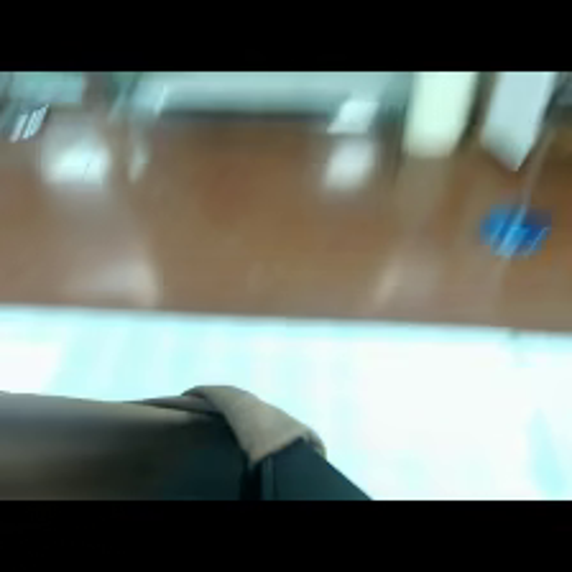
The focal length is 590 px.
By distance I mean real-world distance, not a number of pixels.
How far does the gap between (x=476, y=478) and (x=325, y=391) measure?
212 millimetres

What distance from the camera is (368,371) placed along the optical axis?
0.812 m

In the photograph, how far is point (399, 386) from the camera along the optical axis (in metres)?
0.793

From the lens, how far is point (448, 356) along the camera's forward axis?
82.6 centimetres

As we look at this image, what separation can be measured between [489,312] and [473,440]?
0.226 m

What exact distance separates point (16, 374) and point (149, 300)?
222 millimetres

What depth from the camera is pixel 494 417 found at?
0.760 meters

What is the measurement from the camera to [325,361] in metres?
0.825

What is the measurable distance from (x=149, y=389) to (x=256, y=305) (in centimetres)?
21.4

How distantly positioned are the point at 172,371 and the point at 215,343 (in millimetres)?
77

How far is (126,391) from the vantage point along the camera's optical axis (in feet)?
2.636

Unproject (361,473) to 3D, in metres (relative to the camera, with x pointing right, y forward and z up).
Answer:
(0.137, 0.712, -0.190)

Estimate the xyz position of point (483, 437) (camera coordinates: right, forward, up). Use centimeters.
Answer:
(29.7, 74.0, -15.2)

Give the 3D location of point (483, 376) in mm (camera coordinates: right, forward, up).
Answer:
(322, 801, -81)

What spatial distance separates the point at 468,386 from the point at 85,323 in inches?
22.03

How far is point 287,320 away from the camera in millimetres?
879

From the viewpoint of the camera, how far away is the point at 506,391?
2.573 ft

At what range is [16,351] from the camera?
33.73 inches
